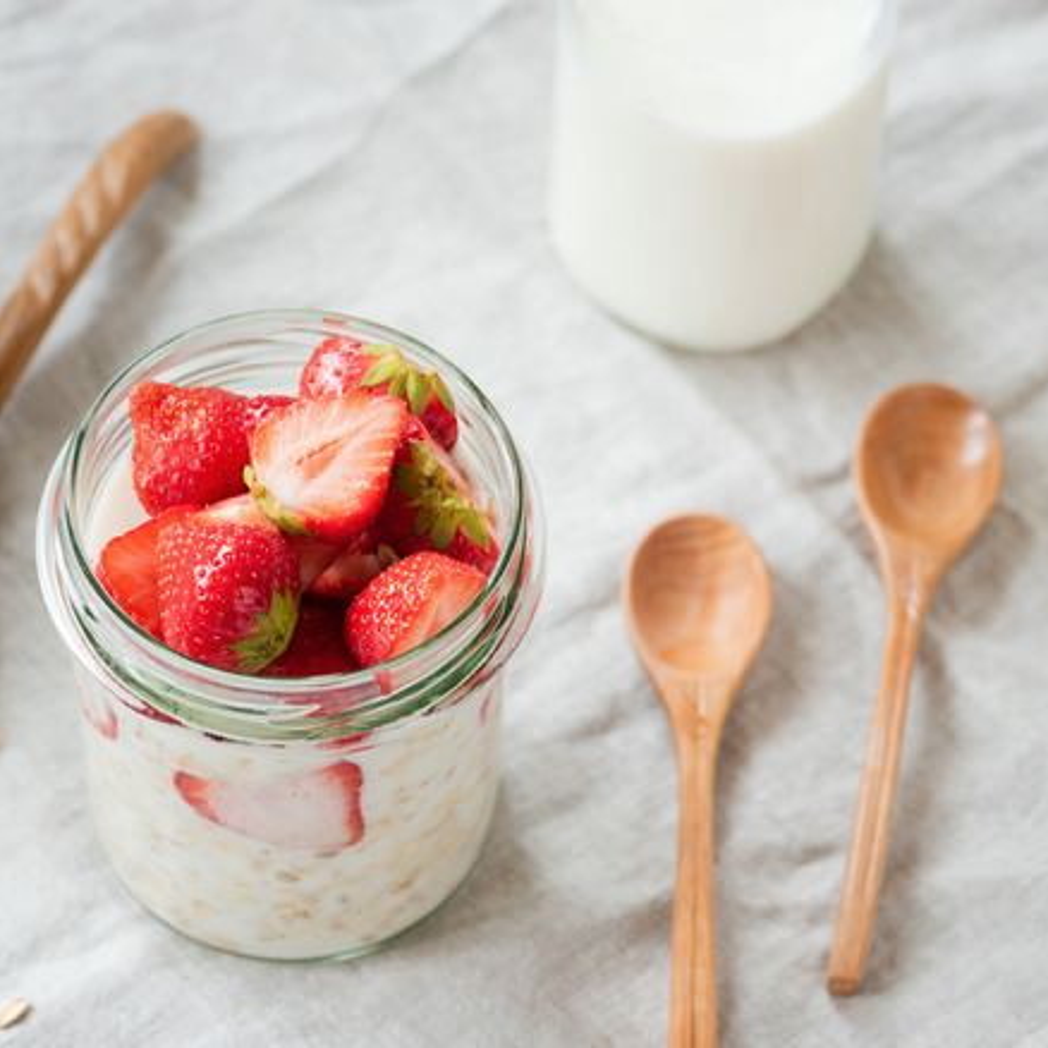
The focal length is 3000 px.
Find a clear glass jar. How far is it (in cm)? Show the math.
Location: (285, 738)
Opposite edges: (223, 321), (324, 958)
Size in the image = √((324 - 223)² + (958 - 321)²) = 645 px
Actual size ≈ 12.8 cm
Distance from the camera = focal length × actual size / size in the image = 3000 × 12.8 / 645 = 59.5 cm
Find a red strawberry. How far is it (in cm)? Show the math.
Location: (283, 807)
Opposite edges: (180, 795), (360, 814)
Size in the image = √((360 - 180)² + (814 - 795)²) = 181 px
Actual size ≈ 3.5 cm
Distance from the camera = focal length × actual size / size in the image = 3000 × 3.5 / 181 = 58.0 cm
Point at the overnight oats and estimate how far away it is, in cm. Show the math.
Location: (293, 628)
Opposite edges: (288, 312), (293, 958)
Size in the image = √((293 - 288)² + (958 - 312)²) = 646 px
Actual size ≈ 12.4 cm
Distance from the camera = focal length × actual size / size in the image = 3000 × 12.4 / 646 = 57.6 cm
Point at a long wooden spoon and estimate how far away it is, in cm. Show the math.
Location: (912, 546)
Opposite edges: (845, 991), (941, 388)
Size in the image = √((941 - 845)² + (991 - 388)²) = 611 px
Actual size ≈ 14.5 cm
Distance from the camera = focal length × actual size / size in the image = 3000 × 14.5 / 611 = 71.2 cm
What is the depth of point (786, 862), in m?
0.667
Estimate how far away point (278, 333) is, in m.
0.609
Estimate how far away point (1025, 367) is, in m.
0.745
